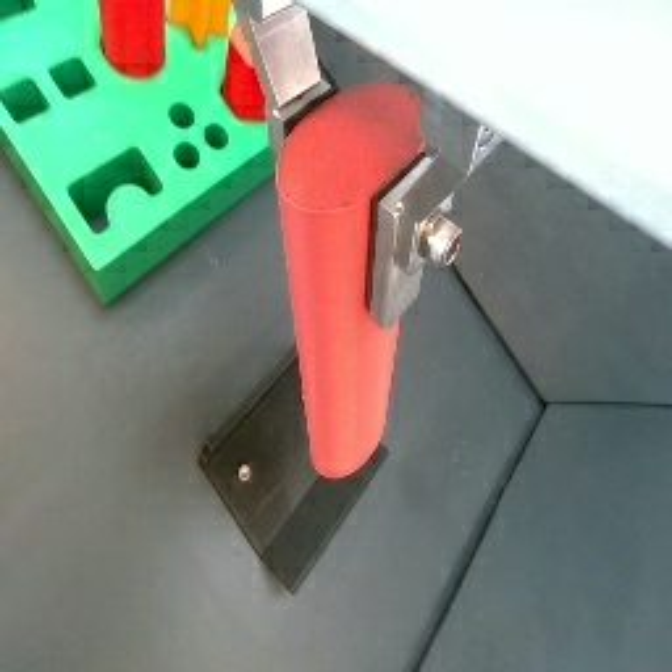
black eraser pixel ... Not in view.
